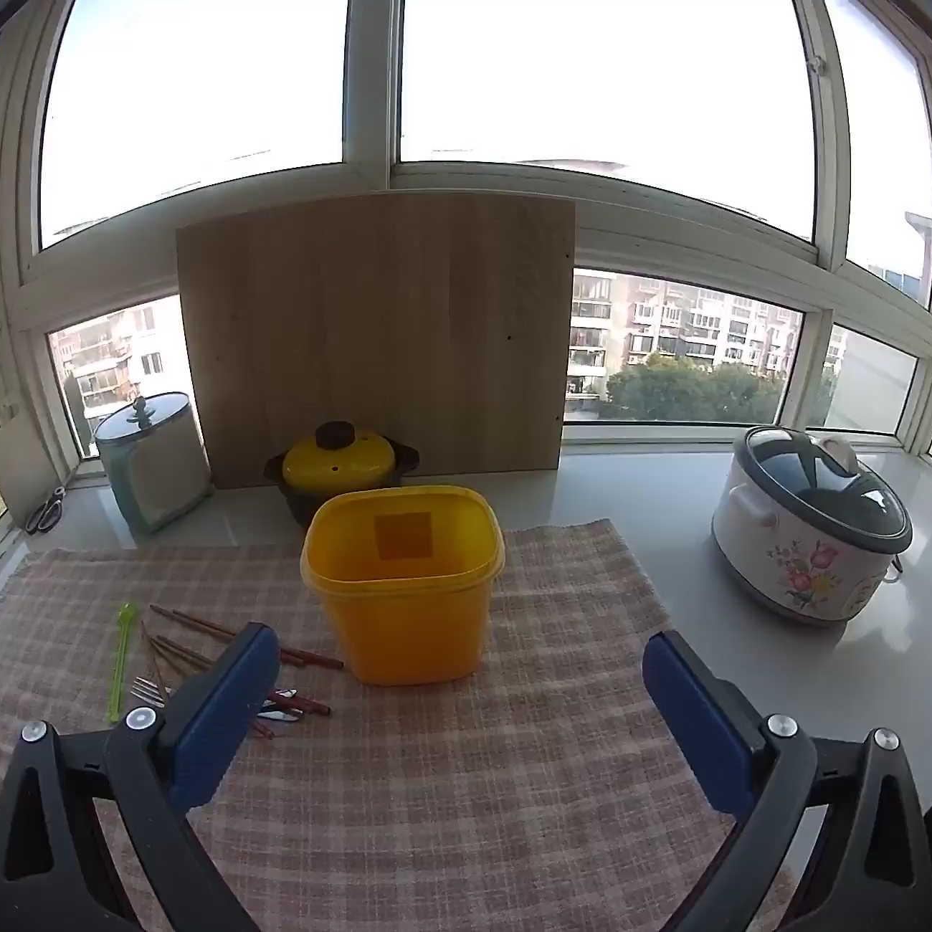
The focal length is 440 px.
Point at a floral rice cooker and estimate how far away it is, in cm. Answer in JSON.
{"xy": [813, 522], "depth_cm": 33.6}
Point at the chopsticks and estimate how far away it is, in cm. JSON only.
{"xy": [202, 624], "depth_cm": 40.5}
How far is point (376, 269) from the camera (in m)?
0.513
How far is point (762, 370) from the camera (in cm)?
74.8
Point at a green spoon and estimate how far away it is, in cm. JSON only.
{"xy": [120, 659], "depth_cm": 35.2}
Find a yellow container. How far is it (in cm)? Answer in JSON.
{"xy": [403, 580], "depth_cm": 28.1}
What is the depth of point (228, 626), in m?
0.411
